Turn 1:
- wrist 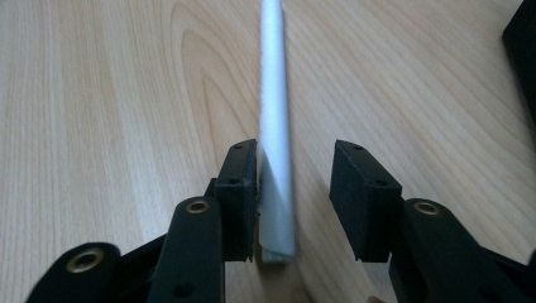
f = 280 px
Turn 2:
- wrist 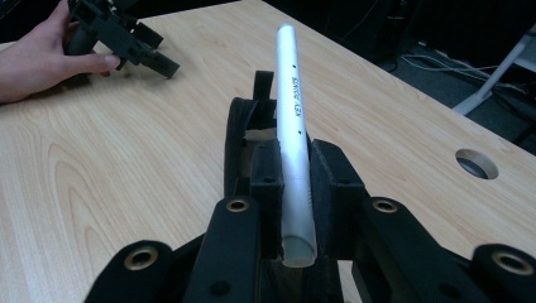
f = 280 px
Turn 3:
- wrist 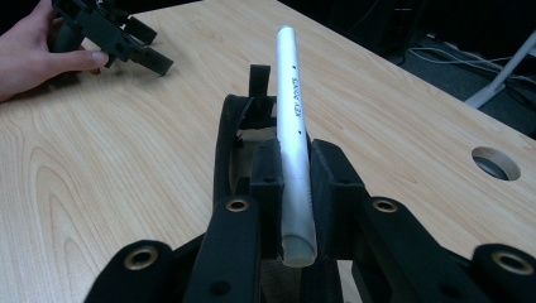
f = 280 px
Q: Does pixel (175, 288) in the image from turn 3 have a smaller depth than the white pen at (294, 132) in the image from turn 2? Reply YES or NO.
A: YES
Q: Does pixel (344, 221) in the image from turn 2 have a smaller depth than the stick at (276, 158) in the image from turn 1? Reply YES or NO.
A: YES
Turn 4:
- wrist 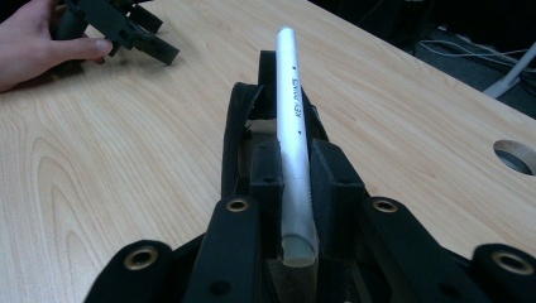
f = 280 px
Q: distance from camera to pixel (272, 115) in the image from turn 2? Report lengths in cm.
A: Around 29.7 cm
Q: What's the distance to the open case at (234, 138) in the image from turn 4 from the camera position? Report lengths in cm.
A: Around 18.4 cm
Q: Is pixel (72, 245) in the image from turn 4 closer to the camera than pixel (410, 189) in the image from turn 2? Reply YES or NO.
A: YES
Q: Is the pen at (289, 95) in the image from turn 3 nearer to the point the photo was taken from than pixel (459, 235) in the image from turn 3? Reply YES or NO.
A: YES
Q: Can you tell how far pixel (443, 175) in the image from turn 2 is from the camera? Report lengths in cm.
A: Around 31.6 cm
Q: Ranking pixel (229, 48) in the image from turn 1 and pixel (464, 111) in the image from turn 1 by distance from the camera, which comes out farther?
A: Pixel (229, 48) in the image from turn 1
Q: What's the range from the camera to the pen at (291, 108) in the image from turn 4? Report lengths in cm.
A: Around 15.1 cm
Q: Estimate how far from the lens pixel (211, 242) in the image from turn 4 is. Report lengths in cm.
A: Around 6.0 cm
